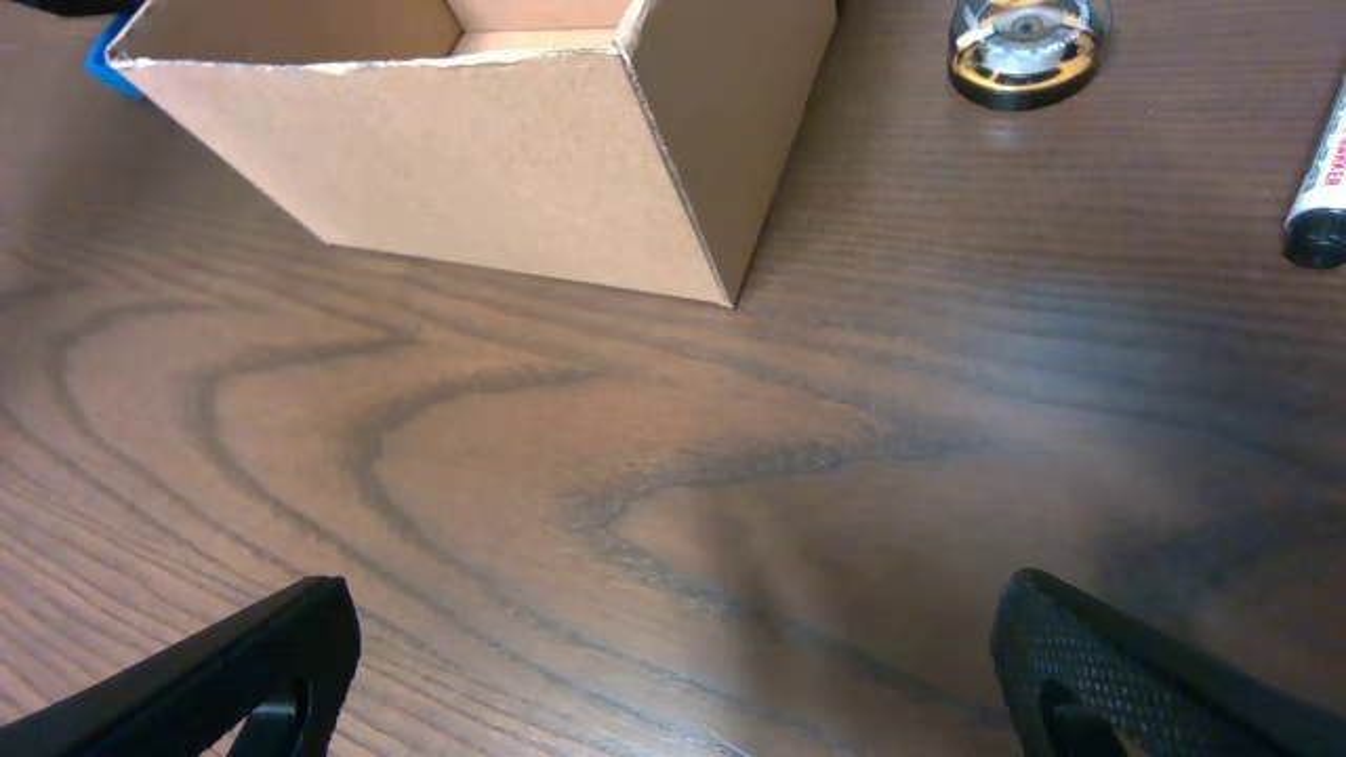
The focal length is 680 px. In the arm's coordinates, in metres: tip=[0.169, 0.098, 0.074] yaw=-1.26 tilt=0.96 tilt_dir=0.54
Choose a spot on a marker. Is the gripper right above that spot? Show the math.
Marker: at (1315, 223)
Going straight down, the gripper lands at: (776, 678)
Error right in the picture ≈ 0.142 m
Error up in the picture ≈ 0.098 m
Picture right, in the arm's axes = (cos(yaw), sin(yaw)) = (cos(-1.26), sin(-1.26)) = (0.306, -0.952)
Picture up, in the arm's axes = (-sin(yaw), cos(yaw)) = (0.952, 0.306)
Move = error right × picture right + error up × picture up = 0.142 × (0.306, -0.952) + 0.098 × (0.952, 0.306) = (0.137, -0.105) m
New position = tip + move = (0.169, 0.098) + (0.137, -0.105) = (0.306, -0.007) m
Length of the move = √(0.137² + (-0.105)²) = 0.173 m
Lined up (within 0.02 m)? 0.173 ≥ 0.02, so no
